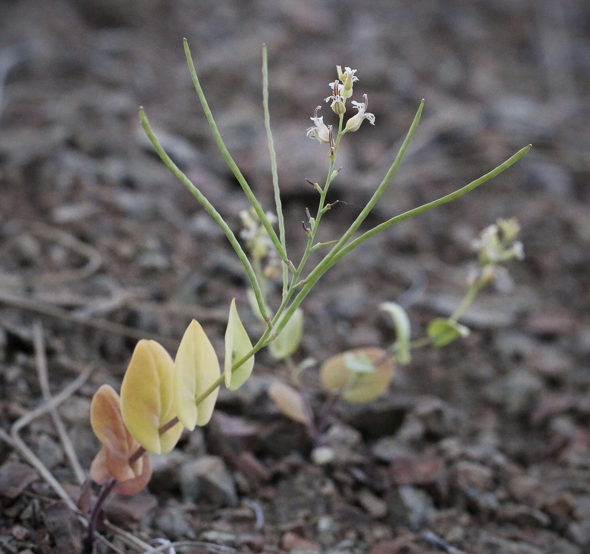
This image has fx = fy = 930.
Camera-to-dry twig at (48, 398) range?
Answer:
23.7cm
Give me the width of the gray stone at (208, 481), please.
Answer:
1.2cm
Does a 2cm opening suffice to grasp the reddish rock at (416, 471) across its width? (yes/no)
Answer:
yes
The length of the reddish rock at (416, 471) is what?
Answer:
1.4cm
